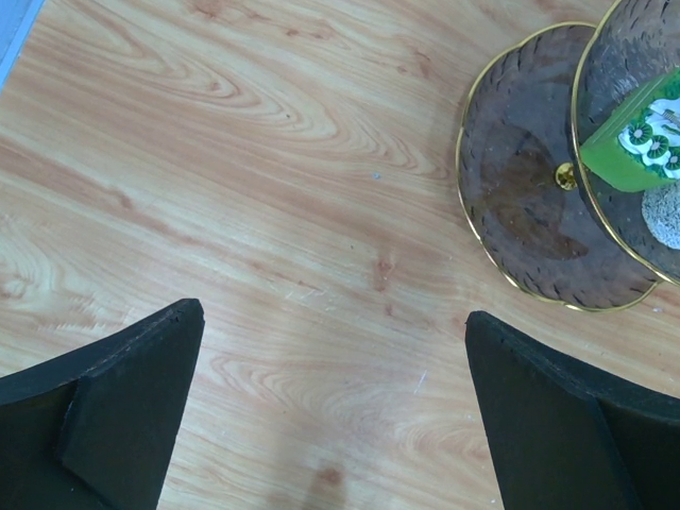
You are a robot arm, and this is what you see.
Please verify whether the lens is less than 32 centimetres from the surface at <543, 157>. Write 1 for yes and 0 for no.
0
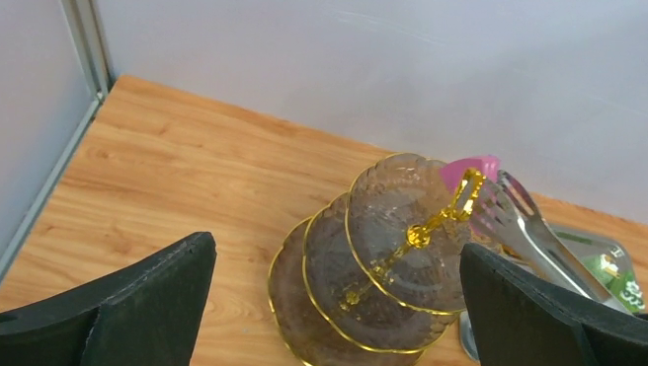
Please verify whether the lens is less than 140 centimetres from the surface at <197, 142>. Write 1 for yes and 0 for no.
1
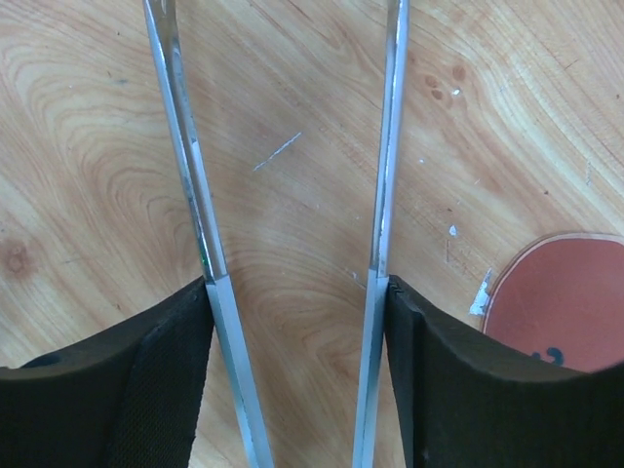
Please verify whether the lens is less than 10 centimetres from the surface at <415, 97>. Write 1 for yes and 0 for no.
0
